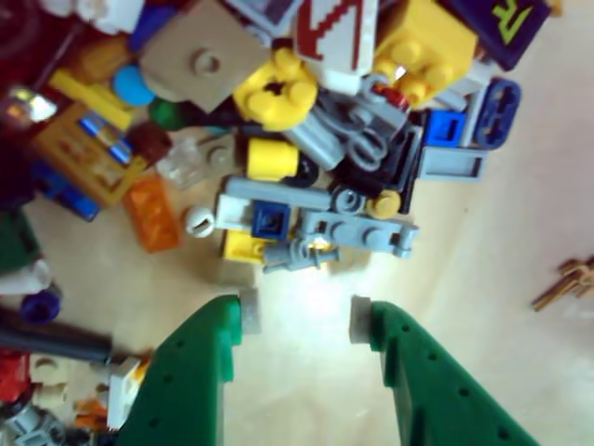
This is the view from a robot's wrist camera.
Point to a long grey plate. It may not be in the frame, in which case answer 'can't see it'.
column 319, row 227
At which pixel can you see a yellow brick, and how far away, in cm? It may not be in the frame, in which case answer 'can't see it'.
column 241, row 245, 9.4 centimeters
